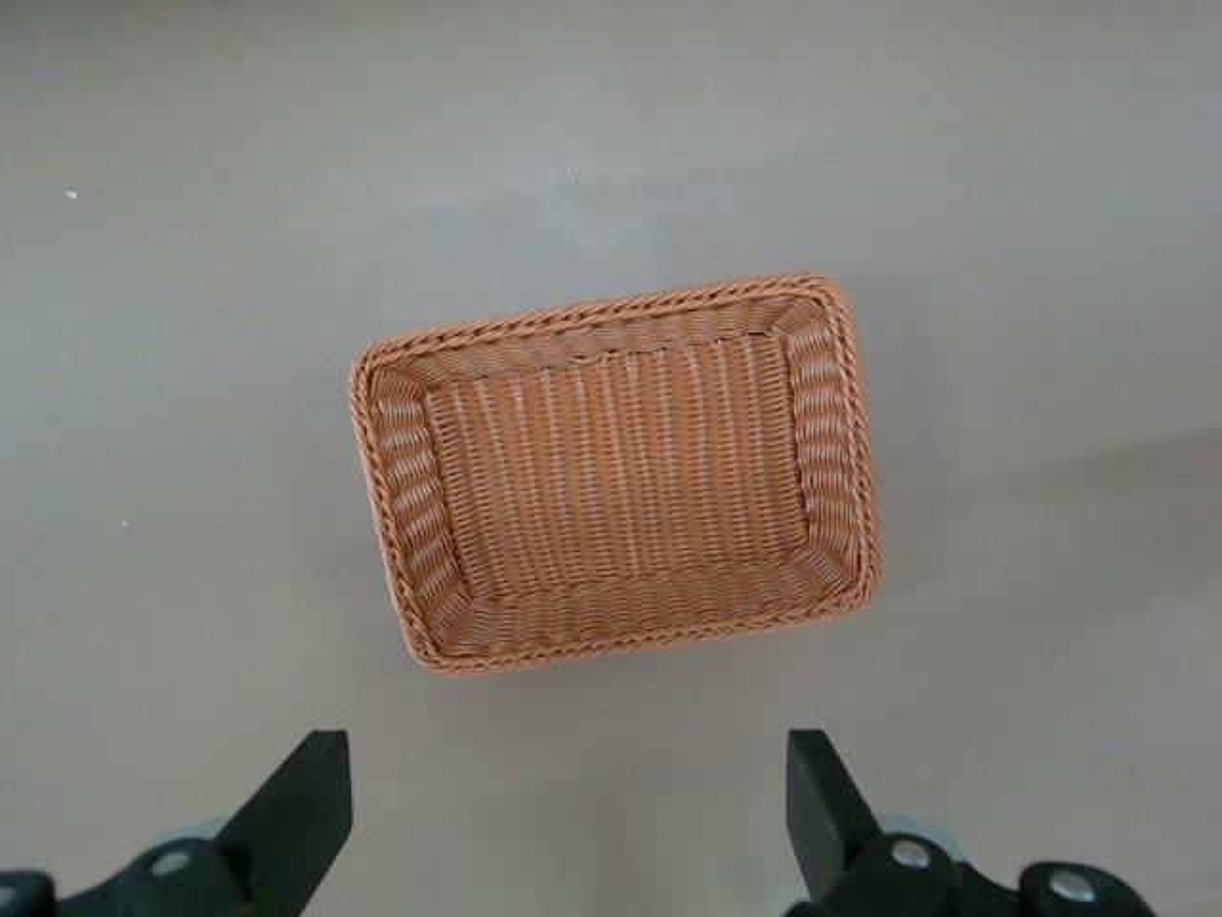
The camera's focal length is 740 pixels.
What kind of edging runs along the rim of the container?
The rim has a braided edging.
How long is the brown basket at pixel (854, 440), as best you can tell? No need to be exact. Don't use digits.
Thirty-four centimetres
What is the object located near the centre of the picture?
A rectangular wicker basket
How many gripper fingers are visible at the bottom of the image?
Two gripper fingers are visible.
Before I do anything, I need to know how wide the brown basket at pixel (854, 440) is. No need to be exact. Don't use digits.
Twenty-four centimetres
Say the depth of the brown basket at pixel (854, 440). No need to be exact. Don't use digits.
Fifty centimetres
